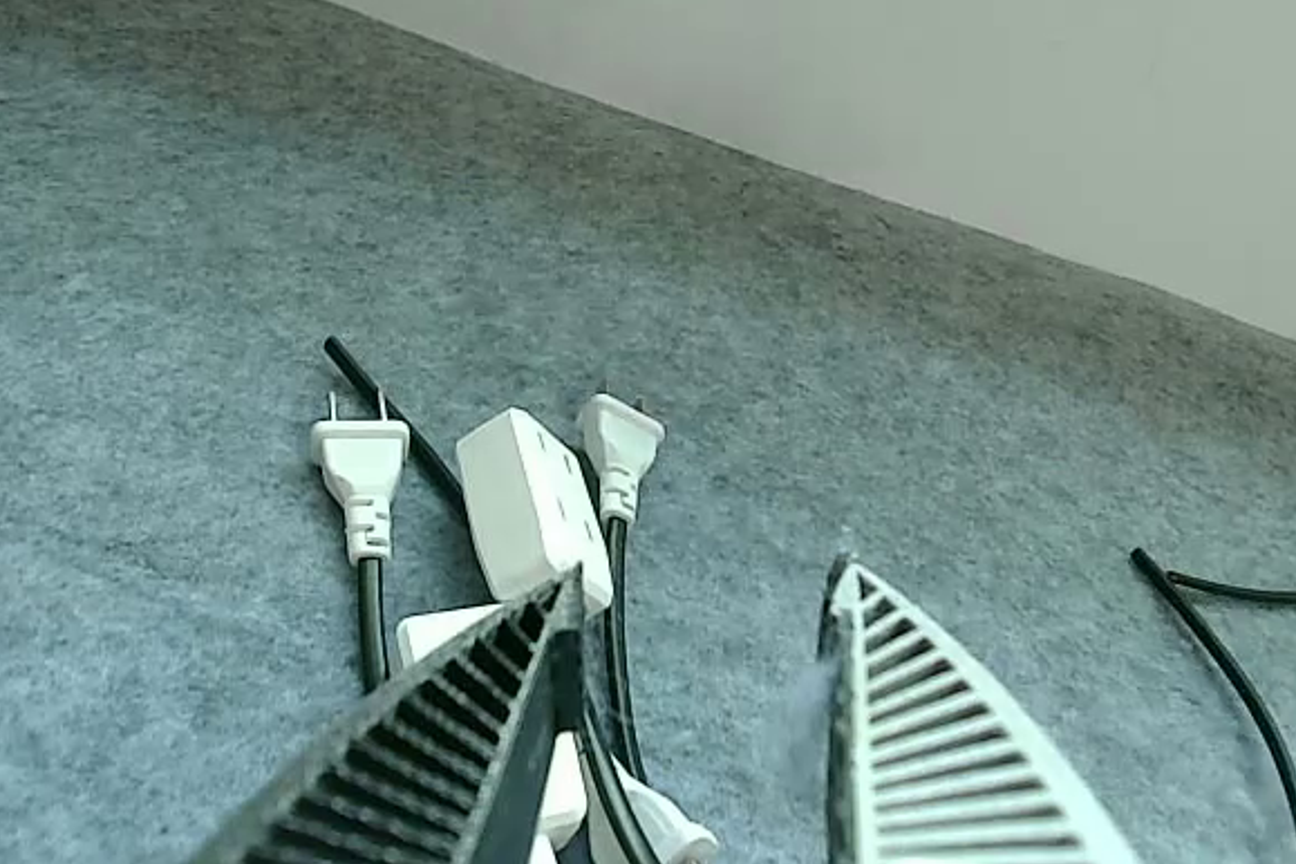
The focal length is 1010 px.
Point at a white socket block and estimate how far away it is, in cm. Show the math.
Pixel: (529, 502)
Endpoints: (472, 538), (589, 499)
Apparent span = √((589 − 472)² + (538 − 499)²) = 123 px
Actual span ≈ 2.9 cm
Depth = focal length × actual span / apparent span = 1010 × 2.9 / 123 = 23.8 cm
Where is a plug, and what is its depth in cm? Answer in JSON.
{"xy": [359, 455], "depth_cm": 23.7}
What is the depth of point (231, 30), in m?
0.384
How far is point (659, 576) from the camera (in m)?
0.252
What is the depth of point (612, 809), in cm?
18.2
